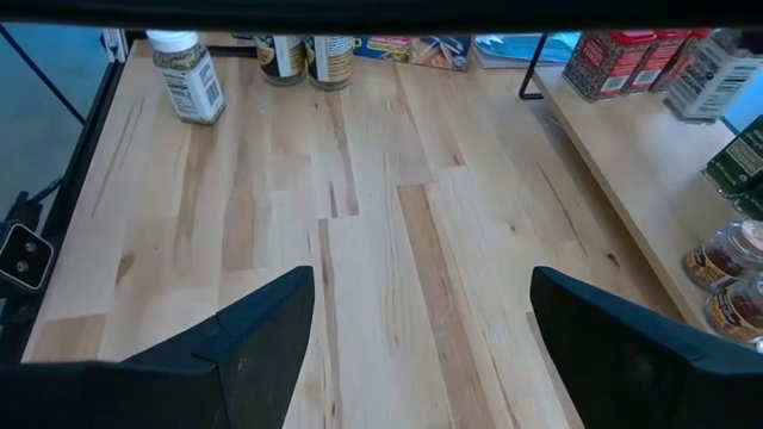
[request] If the green-lidded jar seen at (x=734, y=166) stays put, which way does the boxy red-lidded spice tin seen at (x=608, y=53) go to reach it, right or left?
[A] right [B] left
[reply] [A] right
[request] Ignoring horizontal offset, is the green-lidded jar down or up from the boxy red-lidded spice tin seen at (x=608, y=53) in the frame?
[A] up [B] down
[reply] [B] down
